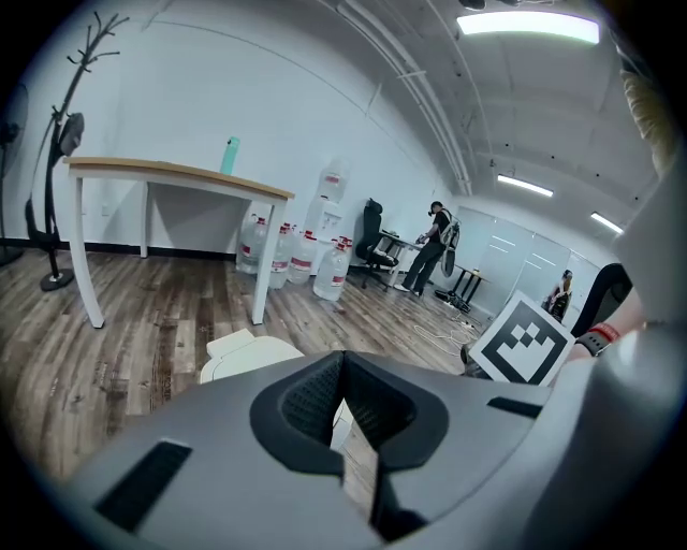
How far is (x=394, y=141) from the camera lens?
2.405m

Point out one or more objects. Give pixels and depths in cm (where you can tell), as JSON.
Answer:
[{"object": "green bottle", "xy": [230, 155], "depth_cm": 70.6}, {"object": "coat rack", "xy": [64, 128]}, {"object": "white-legged table", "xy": [177, 172]}, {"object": "person", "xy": [435, 247], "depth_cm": 273.9}]

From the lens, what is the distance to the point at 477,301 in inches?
164.06

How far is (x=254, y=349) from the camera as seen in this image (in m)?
0.343

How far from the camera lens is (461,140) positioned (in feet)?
10.163

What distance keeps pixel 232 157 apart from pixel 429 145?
4241 millimetres

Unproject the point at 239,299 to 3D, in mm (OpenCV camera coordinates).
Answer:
(-812, 227, 1151)

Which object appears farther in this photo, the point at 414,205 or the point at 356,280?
the point at 414,205

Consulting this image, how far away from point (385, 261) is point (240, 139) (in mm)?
2389

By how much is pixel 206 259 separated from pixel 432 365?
97.22 inches

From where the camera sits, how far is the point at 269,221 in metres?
0.754

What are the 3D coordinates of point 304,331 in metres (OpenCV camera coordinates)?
(-0.276, 0.430, 1.094)

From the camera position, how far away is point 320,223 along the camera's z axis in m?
1.898

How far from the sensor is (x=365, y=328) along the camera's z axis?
1.423 m

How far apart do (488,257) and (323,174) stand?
205.40 inches

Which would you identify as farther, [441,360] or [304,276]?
[304,276]

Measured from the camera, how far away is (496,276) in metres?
3.840

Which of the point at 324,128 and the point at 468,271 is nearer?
the point at 324,128
